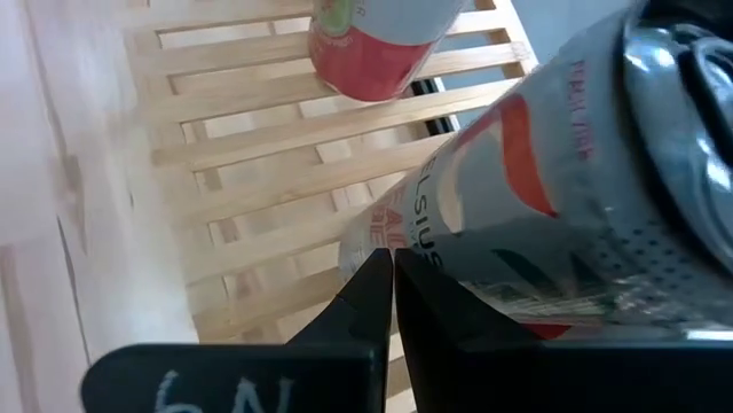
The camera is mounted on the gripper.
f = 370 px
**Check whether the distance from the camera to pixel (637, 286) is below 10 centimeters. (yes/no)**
yes

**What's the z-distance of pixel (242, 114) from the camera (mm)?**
Pixel (242, 114) sits about 195 millimeters away.

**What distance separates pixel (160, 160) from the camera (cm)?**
18.0 centimeters.

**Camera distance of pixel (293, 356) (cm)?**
Around 3.5 centimeters.

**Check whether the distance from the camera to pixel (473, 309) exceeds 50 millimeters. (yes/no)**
yes

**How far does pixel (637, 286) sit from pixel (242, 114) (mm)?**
Looks like 183 millimeters.

